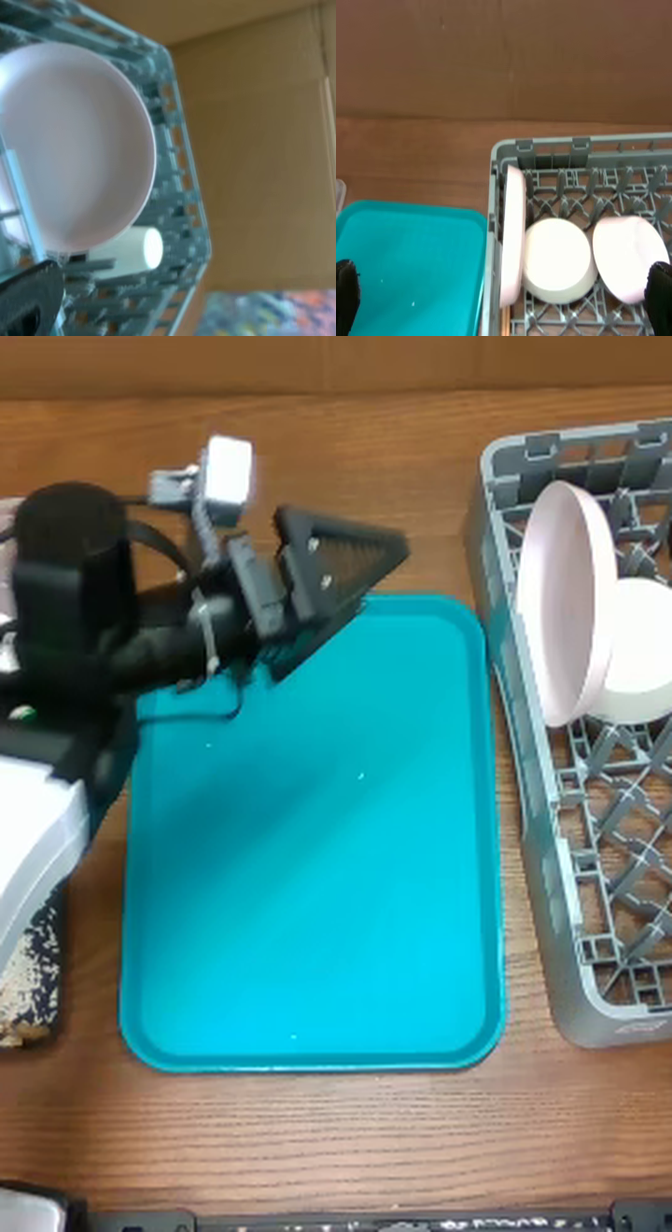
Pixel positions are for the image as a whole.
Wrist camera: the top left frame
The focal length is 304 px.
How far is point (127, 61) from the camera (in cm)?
60.2
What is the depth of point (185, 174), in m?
0.70
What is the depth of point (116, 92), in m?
0.26
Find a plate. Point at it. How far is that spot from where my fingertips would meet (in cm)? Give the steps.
Where the fingertips would meet: at (205, 276), depth: about 9.5 cm
Plate: at (73, 148), depth: about 28.8 cm
Forward = object depth - fingertip depth = 28.8 - 9.5 = 19.3 cm
Right of the fingertips: about -12.8 cm
Down from the fingertips: about -5.3 cm
Distance = sqrt(forward^2 + right^2 + down^2) = sqrt(19.3^2 + (-12.8)^2 + (-5.3)^2) = 23.8 cm
